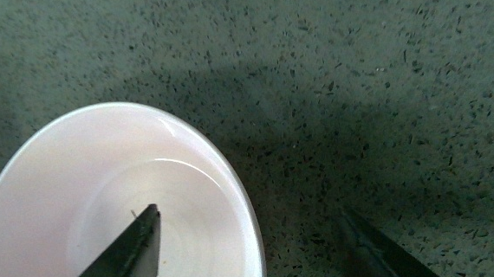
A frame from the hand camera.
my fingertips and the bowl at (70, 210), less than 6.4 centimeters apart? No
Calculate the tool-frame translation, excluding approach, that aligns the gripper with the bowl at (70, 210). 7.8 centimeters left and 4.3 centimeters down
